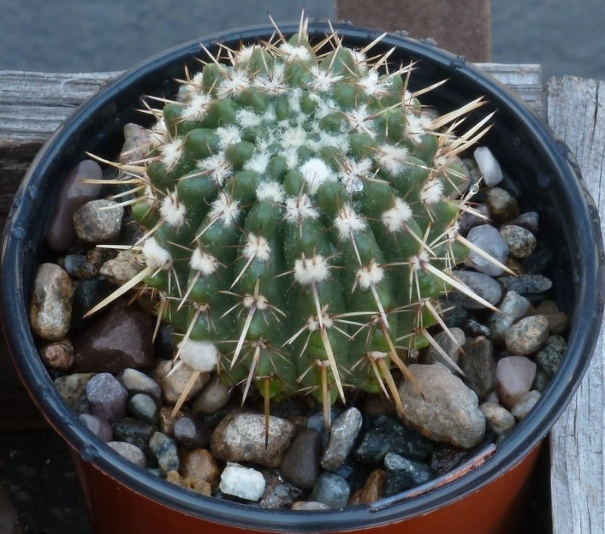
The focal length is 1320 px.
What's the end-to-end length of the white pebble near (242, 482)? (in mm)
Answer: 11
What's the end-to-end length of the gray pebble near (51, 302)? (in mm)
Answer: 20
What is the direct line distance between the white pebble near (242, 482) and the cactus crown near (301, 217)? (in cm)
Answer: 7.1
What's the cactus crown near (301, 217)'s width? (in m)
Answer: 0.084
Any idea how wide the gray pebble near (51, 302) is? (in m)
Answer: 0.010
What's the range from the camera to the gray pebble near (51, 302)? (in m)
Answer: 0.335
